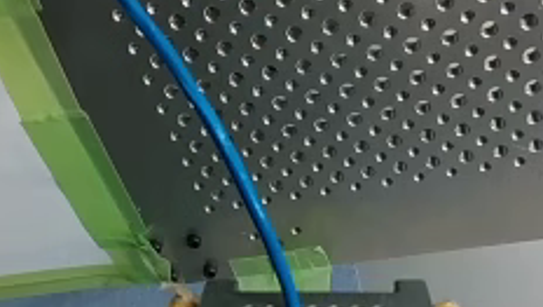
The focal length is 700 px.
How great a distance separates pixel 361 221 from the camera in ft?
1.521

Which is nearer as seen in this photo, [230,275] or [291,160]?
[291,160]

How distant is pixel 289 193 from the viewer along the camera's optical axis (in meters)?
0.456

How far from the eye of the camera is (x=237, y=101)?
16.43 inches

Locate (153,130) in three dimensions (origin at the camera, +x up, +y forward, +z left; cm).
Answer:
(1.4, 43.8, 7.2)

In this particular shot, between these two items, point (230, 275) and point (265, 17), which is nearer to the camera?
point (265, 17)

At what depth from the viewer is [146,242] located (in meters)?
0.496

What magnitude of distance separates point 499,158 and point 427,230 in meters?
0.073

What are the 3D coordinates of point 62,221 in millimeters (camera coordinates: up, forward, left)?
(-48, 499, 146)

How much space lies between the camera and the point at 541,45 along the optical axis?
1.225ft

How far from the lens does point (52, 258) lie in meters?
0.529

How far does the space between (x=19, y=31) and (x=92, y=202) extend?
126 mm

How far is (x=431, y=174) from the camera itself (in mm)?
433

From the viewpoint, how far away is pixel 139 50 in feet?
1.332

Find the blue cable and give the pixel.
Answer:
(207, 113)

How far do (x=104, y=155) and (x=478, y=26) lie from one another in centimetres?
24.0

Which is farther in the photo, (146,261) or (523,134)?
(146,261)

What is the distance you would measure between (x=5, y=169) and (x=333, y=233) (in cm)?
22.0
